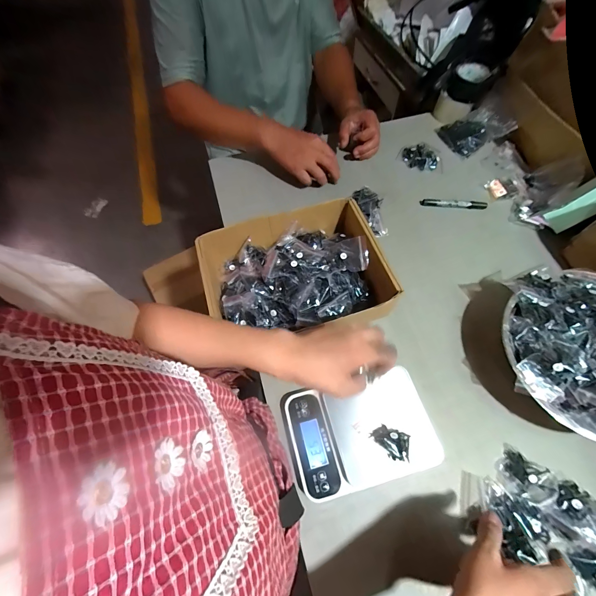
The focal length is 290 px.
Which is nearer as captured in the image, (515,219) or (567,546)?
(567,546)

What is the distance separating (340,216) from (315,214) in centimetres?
5.0

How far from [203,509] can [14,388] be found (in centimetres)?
13.9

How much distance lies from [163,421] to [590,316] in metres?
0.55

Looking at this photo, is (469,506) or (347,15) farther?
(347,15)

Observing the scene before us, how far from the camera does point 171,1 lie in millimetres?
575

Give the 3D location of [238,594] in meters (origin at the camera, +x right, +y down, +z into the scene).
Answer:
(-0.038, 0.191, 0.186)

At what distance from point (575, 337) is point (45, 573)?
56.3 cm

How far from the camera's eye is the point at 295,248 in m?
0.50

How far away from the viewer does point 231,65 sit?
719 mm

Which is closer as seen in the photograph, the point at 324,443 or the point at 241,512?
the point at 241,512

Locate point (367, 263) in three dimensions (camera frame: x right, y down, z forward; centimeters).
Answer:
(11.7, -5.9, 48.9)

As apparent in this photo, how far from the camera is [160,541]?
0.17m

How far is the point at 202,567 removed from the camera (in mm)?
178

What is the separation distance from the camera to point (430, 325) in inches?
20.26

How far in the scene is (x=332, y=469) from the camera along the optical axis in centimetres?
40.4

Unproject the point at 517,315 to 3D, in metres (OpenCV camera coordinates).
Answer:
(0.335, 0.026, 0.440)

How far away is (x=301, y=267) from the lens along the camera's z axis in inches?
18.35

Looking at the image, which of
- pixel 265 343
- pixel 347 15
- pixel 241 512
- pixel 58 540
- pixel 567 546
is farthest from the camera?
pixel 347 15

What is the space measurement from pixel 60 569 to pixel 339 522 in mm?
372

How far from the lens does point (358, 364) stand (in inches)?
13.03

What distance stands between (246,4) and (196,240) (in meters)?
0.59

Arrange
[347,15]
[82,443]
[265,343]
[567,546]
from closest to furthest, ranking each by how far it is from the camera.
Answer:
[82,443]
[265,343]
[567,546]
[347,15]
